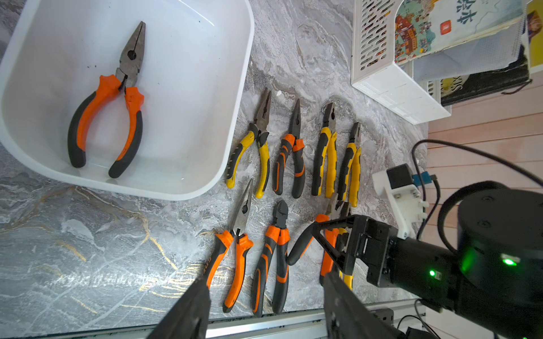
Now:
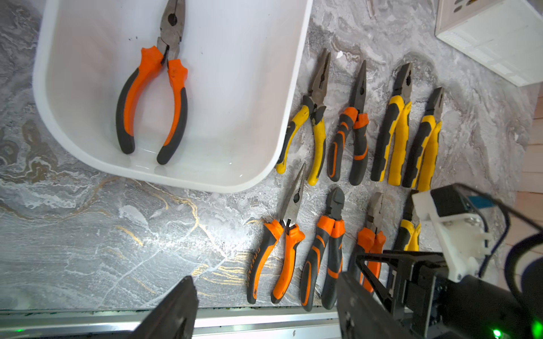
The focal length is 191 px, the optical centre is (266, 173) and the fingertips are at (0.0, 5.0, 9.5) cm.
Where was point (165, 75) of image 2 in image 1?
[122, 99]
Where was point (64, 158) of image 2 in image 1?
[3, 172]
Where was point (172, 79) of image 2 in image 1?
[128, 103]
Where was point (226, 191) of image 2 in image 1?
[178, 199]
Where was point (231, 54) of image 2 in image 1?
[185, 86]
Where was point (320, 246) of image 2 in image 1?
[268, 253]
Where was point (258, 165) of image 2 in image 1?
[209, 175]
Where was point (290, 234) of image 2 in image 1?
[240, 242]
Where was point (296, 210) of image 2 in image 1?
[245, 220]
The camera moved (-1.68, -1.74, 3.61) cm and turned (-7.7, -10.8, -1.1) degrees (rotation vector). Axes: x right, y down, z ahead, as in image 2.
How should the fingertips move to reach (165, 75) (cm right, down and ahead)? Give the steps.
Match in image 1: (122, 99)
Lens distortion: small
Corrected for the turn = (122, 99) rotated by (7.7, 10.8, 1.1) degrees = (167, 76)
Disparity in x = 167 - 165 = 2 px, too small to triangulate
Estimated depth ~ 18.9 cm
Right of the camera ~ -10.0 cm
Down from the camera ~ -9.2 cm
Offset = (right, down, depth) - fingertips = (-10.0, -9.2, 18.9) - (0.0, 5.0, 9.5) = (-10.0, -14.2, 9.4) cm
Would the fingertips close on that exact spot? no
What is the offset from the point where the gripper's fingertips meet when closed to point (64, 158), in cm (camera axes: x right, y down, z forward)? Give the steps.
Match in image 1: (3, 172)
Lens distortion: small
Corrected for the turn = (3, 172) rotated by (7.7, 10.8, 1.1) degrees = (85, 145)
Disparity in x = 85 - 64 = 21 px
Pixels from centre = 85 - 266 = -181 px
Depth = (focal length * move right - pixels from centre * move ahead) / disparity = (191 * (-1.68) - (-181) * 3.61) / 21 = (-320.88 - (-653.41)) / 21 = 332.53 / 21 = 15.8 cm
Right of the camera = (x - centre x) * depth / focal length = (64 - 266) * 15.8 / 191 = -16.7 cm
Down from the camera = (y - centre y) * depth / focal length = (158 - 173) * 15.8 / 191 = -1.2 cm
Offset = (right, down, depth) - fingertips = (-16.7, -1.2, 15.8) - (0.0, 5.0, 9.5) = (-16.7, -6.2, 6.3) cm
Would the fingertips close on that exact spot? no
